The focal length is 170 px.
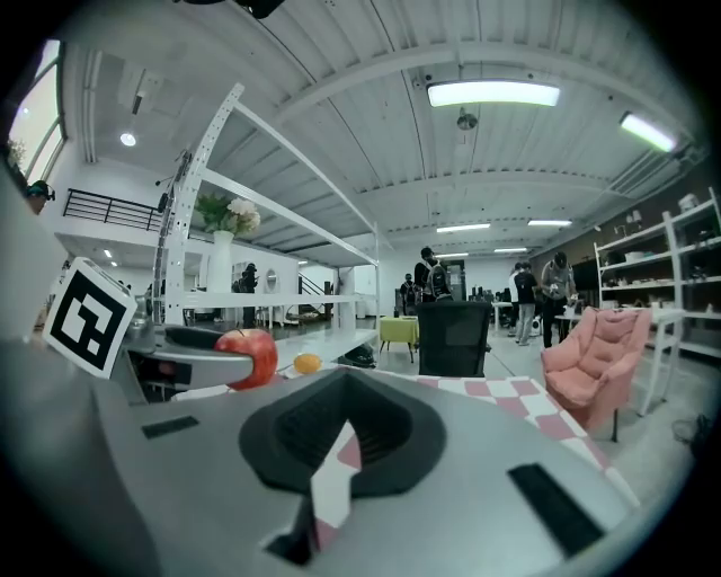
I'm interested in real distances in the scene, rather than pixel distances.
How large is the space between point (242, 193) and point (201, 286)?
21.001 feet

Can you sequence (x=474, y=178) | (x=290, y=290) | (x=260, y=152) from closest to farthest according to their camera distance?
(x=260, y=152) < (x=474, y=178) < (x=290, y=290)

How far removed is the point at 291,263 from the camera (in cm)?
400.1

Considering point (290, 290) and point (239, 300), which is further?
point (290, 290)

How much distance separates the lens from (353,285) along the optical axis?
2.363 m

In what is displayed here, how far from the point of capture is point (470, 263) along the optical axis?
15.138 ft

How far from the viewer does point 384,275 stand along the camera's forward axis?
16.664 ft

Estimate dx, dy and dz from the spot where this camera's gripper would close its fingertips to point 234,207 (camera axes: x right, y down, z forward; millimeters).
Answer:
(-401, -326, 372)

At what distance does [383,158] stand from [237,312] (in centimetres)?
491.5

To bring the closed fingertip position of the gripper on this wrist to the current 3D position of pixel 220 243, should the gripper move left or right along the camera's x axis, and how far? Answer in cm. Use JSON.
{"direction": "left", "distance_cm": 48.8}

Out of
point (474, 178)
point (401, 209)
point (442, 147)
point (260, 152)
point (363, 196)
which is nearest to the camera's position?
point (260, 152)

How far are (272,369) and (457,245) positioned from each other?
18.694 ft

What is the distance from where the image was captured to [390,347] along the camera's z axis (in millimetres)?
3137

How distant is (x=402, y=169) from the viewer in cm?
212.7

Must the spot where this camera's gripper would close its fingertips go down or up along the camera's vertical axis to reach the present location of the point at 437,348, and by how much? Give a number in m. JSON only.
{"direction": "down", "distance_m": 0.366}

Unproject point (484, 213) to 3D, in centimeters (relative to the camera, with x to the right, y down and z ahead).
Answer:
(292.8, -168.0, 311.3)

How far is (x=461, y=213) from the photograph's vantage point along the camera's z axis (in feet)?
10.680

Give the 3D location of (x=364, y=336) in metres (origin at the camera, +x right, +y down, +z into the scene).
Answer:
(0.093, 0.470, 1.620)

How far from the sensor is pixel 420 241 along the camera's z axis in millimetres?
4655

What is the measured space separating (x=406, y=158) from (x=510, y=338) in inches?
156.84

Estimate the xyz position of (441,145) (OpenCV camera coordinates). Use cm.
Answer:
(106.3, -175.6, 161.0)

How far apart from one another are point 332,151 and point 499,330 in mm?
5261

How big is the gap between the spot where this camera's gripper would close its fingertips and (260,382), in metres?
0.123

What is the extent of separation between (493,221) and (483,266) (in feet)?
5.052

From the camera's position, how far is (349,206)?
1.446 metres

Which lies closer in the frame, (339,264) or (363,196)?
(339,264)

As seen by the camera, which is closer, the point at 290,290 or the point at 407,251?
the point at 290,290
